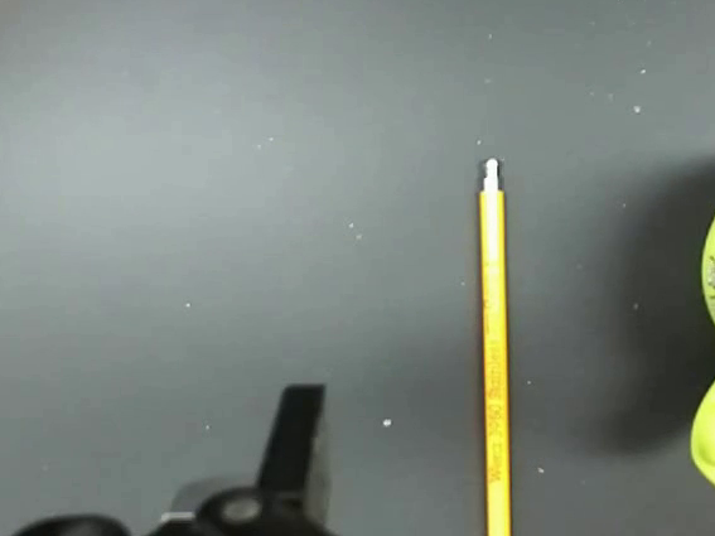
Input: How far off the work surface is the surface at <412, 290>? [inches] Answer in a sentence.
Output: It's 0.0 inches up.
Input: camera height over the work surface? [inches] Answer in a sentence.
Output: The camera is at 13.2 inches.
